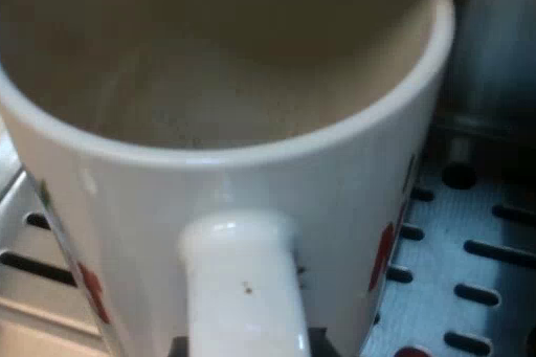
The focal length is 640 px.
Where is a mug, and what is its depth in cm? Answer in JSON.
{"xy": [215, 97], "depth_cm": 16.8}
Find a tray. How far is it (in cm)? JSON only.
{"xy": [487, 286], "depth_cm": 18.7}
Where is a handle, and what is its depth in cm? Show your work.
Position in the image: (246, 328)
Edges: (189, 346), (309, 340)
Apparent span = sqrt((309 - 189)^2 + (346 - 340)^2) = 120 px
Actual span ≈ 1.6 cm
Depth = focal length * actual span / apparent span = 640 * 1.6 / 120 = 8.5 cm
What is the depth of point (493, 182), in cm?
20.8
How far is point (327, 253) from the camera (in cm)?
11.4
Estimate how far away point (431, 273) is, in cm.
19.0
